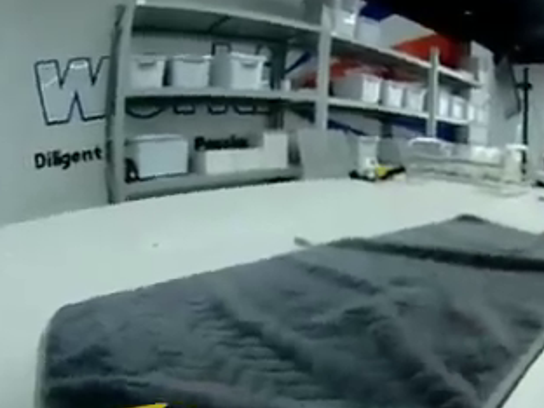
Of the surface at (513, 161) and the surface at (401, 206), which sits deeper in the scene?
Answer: My answer is the surface at (513, 161).
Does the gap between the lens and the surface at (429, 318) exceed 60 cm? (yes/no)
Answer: No
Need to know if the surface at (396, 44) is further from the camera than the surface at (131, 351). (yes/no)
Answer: Yes
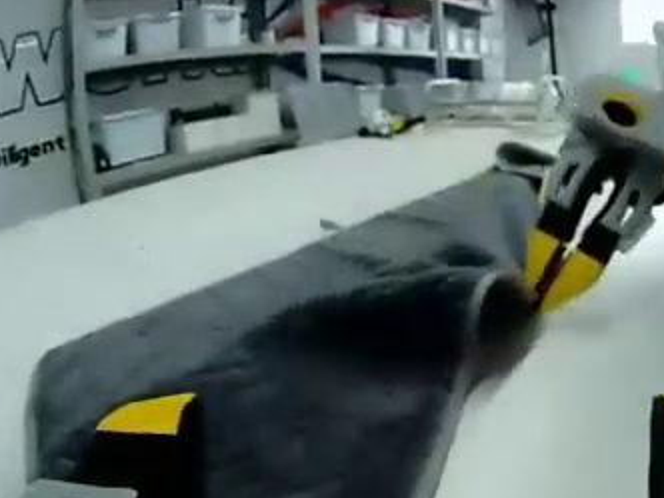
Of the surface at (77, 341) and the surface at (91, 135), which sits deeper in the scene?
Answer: My answer is the surface at (91, 135).
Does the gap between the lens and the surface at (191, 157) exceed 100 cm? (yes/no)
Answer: Yes
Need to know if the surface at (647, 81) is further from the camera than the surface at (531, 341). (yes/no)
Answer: No
